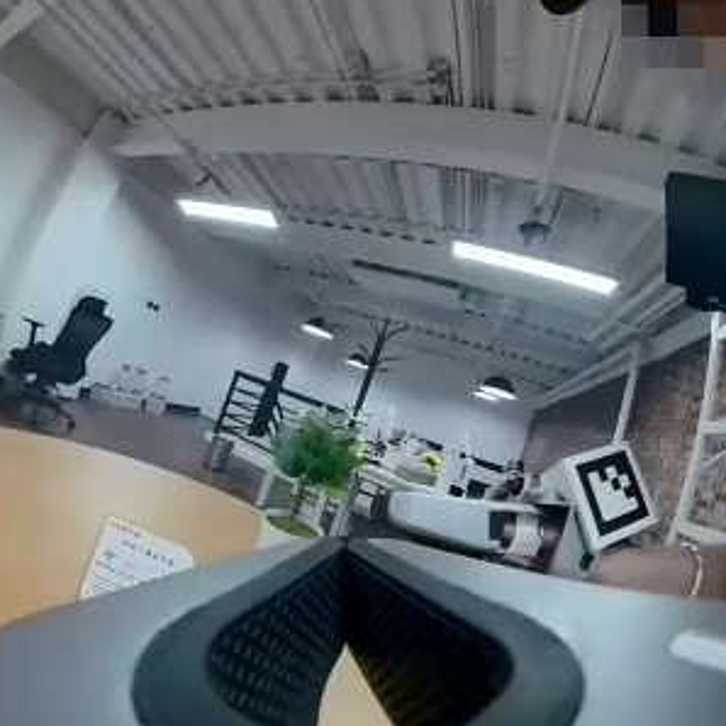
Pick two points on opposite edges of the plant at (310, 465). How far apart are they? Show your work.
Actual size ≈ 13.4 cm
Opposite edges: (281, 473), (358, 452)
Size in pixels = √((358 − 281)² + (473 − 452)²) = 80 px
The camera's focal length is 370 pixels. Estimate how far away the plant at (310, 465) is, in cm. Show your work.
Depth = focal length × actual size / size in pixels = 370 × 13.4 / 80 = 62.0 cm
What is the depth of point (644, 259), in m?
2.581
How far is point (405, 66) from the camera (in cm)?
187.8
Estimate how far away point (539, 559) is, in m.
0.215
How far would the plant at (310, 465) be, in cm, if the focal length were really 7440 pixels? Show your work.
Depth = focal length × actual size / size in pixels = 7440 × 13.4 / 80 = 1246.2 cm
